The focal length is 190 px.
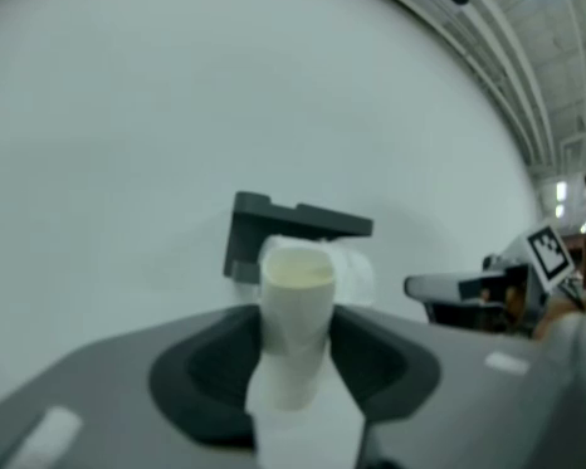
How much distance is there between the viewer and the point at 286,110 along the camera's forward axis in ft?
0.947

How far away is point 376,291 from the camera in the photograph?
13.10 inches

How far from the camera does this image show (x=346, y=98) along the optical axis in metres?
0.334

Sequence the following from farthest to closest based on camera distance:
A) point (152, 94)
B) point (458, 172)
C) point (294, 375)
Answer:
point (458, 172) > point (152, 94) > point (294, 375)

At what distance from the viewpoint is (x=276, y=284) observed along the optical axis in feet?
0.269

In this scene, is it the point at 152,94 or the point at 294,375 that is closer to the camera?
the point at 294,375

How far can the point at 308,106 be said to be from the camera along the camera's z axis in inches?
11.94

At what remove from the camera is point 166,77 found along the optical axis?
222 mm

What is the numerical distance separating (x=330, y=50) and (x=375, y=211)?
1.339ft

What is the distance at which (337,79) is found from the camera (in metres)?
0.331

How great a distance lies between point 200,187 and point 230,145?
0.080m

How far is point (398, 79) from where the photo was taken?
0.406 m

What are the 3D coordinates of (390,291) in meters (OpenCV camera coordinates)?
(0.188, 0.114, 0.344)

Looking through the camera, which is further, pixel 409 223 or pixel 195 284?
pixel 409 223

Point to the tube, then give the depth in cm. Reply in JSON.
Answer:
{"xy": [296, 313], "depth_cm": 8.5}

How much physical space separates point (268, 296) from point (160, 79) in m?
0.380

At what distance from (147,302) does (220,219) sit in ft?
0.503

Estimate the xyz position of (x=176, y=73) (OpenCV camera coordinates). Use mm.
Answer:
(-204, -271, 227)
